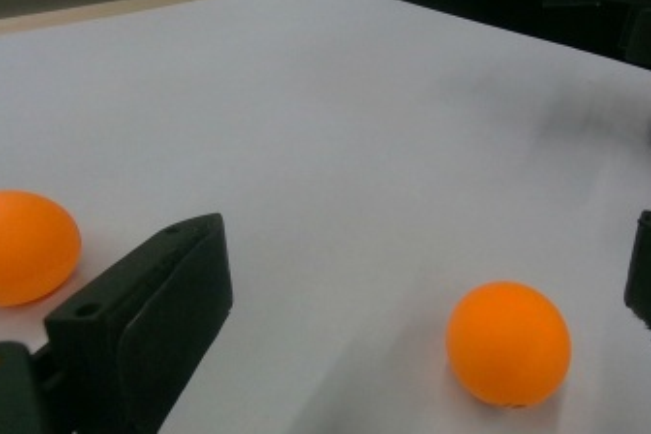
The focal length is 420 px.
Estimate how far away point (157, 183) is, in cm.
21.5
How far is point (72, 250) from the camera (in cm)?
15.3
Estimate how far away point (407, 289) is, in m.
0.181
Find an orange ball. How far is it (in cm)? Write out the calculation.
Position in the image: (28, 235)
Opposite edges: (28, 192), (28, 301)
Size in the image = 301 - 192 = 109 px
Real size: about 3.8 cm
Distance = focal length * real size / size in the image = 420 * 3.8 / 109 = 14.6 cm
